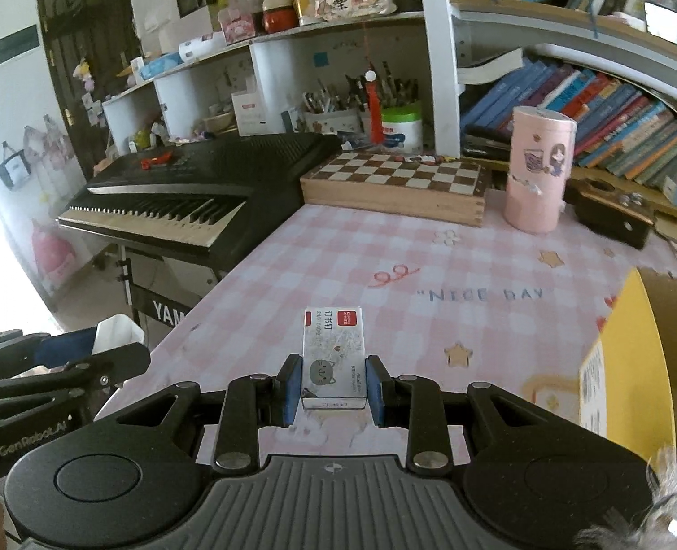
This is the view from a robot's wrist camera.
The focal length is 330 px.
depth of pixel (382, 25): 59.4 centimeters
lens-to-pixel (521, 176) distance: 37.8 centimeters
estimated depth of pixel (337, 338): 14.9 centimeters
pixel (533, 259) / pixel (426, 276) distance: 14.4 centimeters
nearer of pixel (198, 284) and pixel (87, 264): pixel (198, 284)
